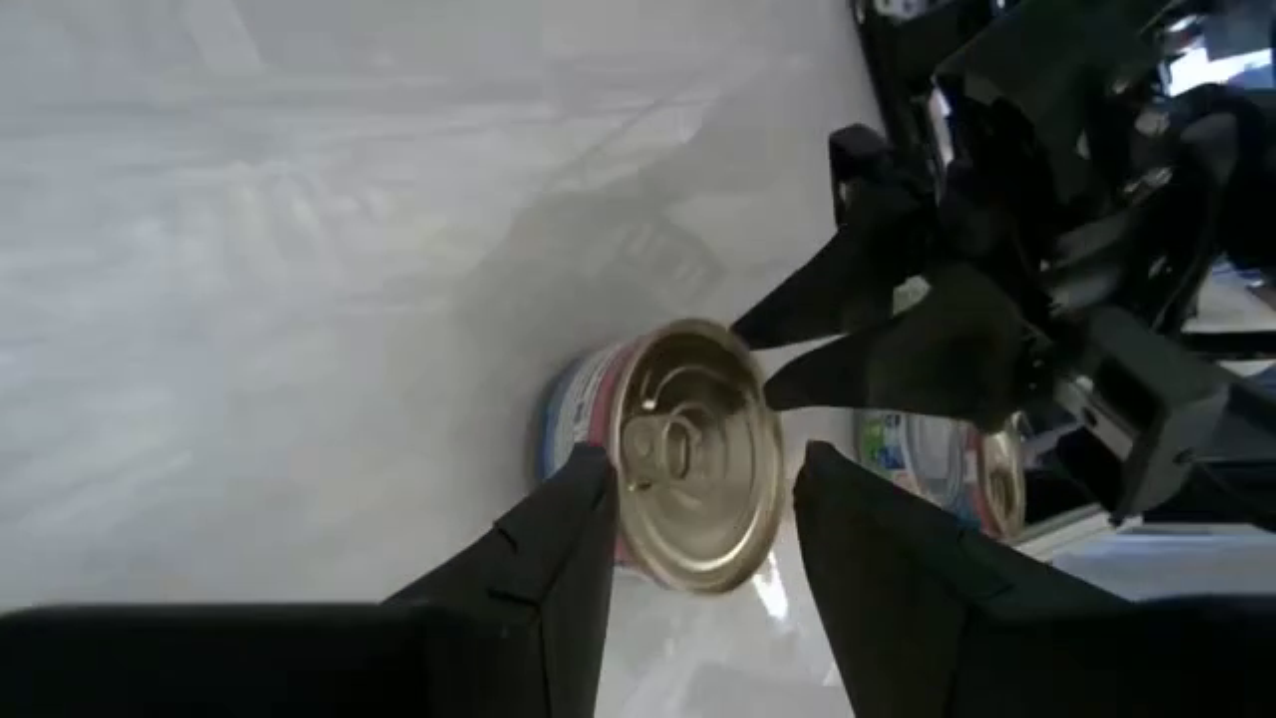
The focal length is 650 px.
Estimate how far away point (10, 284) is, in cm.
12.2
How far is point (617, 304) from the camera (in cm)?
24.7
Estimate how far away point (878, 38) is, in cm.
47.9
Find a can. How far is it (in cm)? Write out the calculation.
Pixel: (658, 399)
Edges: (621, 344), (710, 591)
Apparent span = sqrt((710 - 621)^2 + (591 - 344)^2) = 263 px
True span: about 7.9 cm
Distance = focal length * true span / apparent span = 650 * 7.9 / 263 = 19.5 cm
